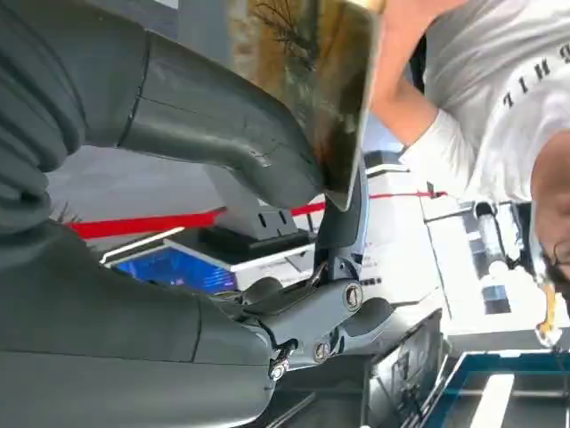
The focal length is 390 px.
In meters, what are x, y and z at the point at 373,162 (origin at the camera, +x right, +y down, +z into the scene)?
(1.342, -0.772, 5.747)

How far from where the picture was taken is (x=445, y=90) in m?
0.79

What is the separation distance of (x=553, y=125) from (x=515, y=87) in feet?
0.33

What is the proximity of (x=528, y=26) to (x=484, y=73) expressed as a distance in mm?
107

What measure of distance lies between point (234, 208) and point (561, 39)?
3.078 feet

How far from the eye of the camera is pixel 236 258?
110.3cm

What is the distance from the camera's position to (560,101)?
68.8 centimetres

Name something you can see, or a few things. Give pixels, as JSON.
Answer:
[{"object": "card", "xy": [313, 80]}]

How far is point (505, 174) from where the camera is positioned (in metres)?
0.74

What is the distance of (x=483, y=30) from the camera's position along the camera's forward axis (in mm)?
713

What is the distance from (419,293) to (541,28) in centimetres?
549.6

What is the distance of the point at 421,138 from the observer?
716 mm

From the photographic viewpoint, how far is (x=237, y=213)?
1.25 metres

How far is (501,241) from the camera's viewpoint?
170.8 cm

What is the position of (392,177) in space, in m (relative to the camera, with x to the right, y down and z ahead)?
(1.654, -0.554, 5.833)
